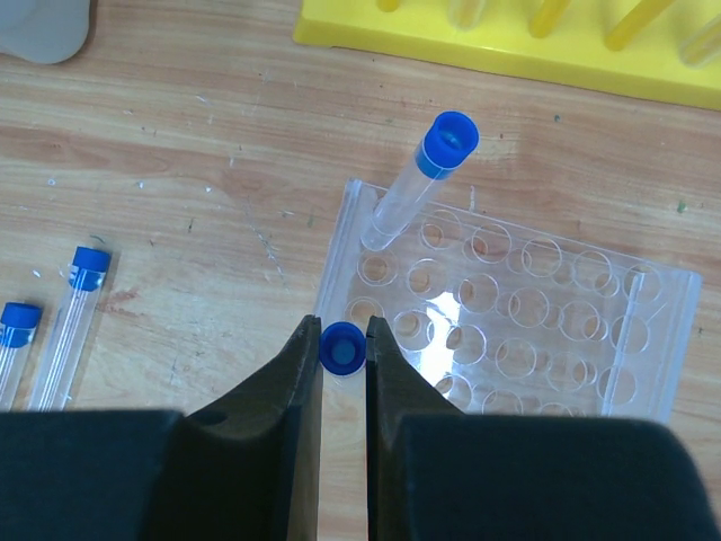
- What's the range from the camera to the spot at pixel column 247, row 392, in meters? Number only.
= 0.088
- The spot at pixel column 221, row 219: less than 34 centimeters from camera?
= Yes.
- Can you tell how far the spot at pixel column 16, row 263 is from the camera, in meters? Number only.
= 0.210
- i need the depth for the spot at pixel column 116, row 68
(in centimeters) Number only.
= 21.4
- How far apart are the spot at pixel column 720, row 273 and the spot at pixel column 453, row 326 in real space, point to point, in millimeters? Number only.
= 119
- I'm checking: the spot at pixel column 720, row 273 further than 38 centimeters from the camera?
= No.
